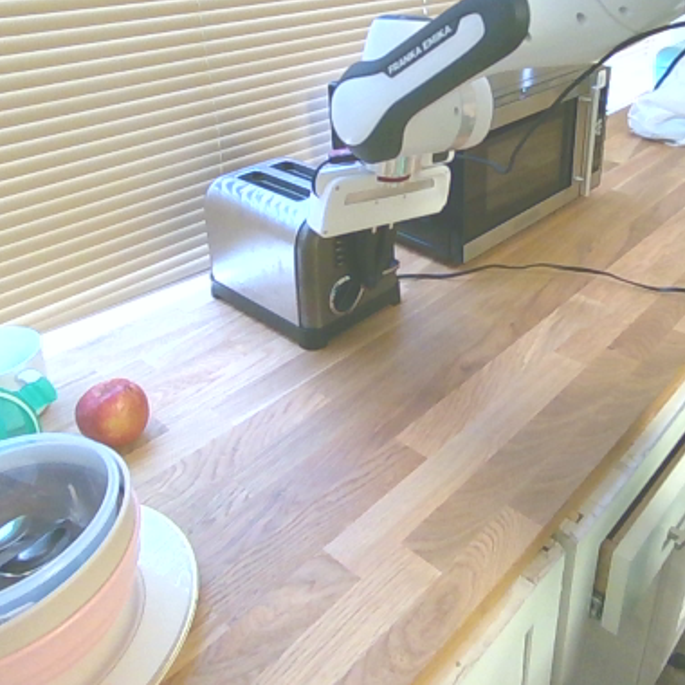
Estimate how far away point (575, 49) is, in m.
0.602
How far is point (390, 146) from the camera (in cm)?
71.4
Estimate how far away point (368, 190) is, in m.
0.873
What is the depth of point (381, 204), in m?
0.893
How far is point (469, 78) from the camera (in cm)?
63.6
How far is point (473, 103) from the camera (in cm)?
75.9
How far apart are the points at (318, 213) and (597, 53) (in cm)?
38.1
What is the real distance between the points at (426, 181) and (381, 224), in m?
0.082
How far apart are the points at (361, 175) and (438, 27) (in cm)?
26.5
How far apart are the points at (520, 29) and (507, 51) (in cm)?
2.1
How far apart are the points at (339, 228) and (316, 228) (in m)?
0.028
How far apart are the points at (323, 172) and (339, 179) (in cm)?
2.0
